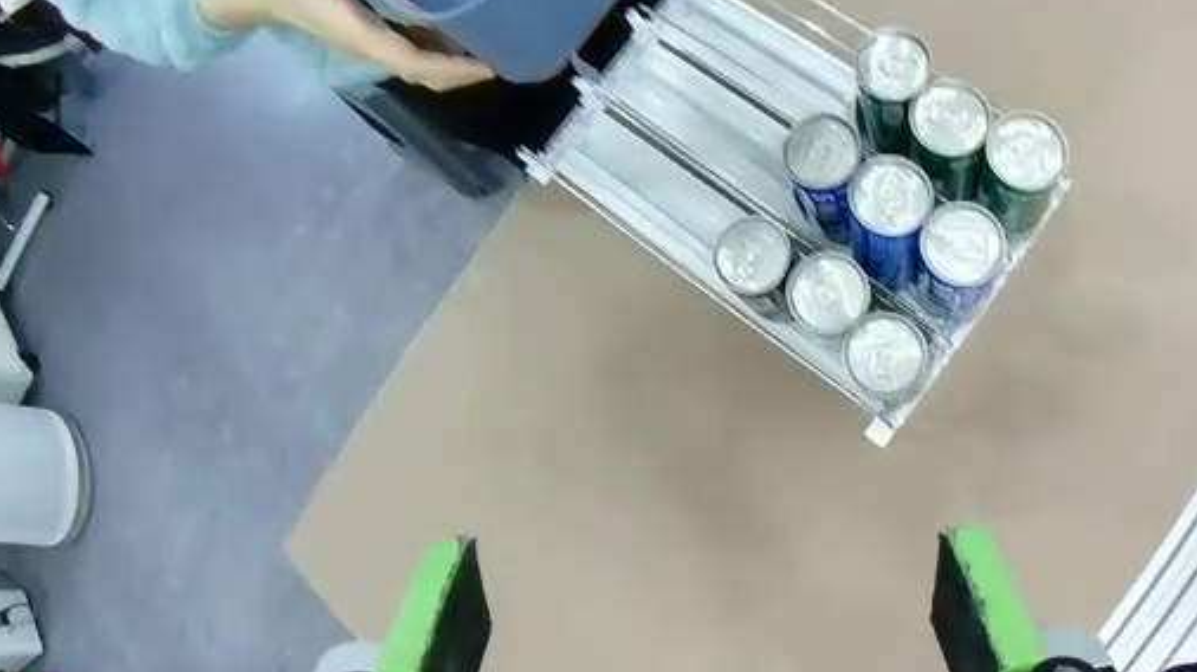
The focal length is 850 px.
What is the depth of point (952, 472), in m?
0.610
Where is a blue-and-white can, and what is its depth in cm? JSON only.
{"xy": [888, 192], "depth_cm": 51.8}
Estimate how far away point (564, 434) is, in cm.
68.7
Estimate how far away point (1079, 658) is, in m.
0.101
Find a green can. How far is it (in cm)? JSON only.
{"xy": [947, 117], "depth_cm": 51.9}
